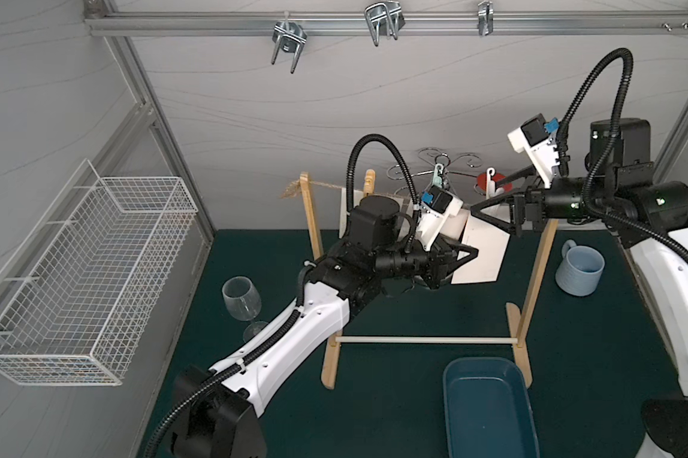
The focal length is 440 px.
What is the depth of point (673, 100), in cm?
98.1
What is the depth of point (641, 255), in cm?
50.3
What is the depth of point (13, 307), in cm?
59.3
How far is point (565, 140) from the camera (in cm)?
58.1
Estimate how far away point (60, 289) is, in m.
0.679
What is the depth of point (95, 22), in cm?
77.7
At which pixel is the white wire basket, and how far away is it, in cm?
(84, 306), 69.0 cm
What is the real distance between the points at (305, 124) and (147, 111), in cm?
33.1
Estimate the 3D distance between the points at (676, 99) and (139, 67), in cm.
115.2
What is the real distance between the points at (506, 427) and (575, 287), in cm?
40.9
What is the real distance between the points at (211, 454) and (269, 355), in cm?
11.5
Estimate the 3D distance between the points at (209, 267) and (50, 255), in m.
0.506
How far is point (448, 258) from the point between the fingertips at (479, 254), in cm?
9.8
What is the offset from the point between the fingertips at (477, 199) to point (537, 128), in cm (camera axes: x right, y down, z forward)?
6.2, -7.5, -10.1
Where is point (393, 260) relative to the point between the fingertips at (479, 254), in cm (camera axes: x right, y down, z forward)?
-14.0, 1.2, -7.4
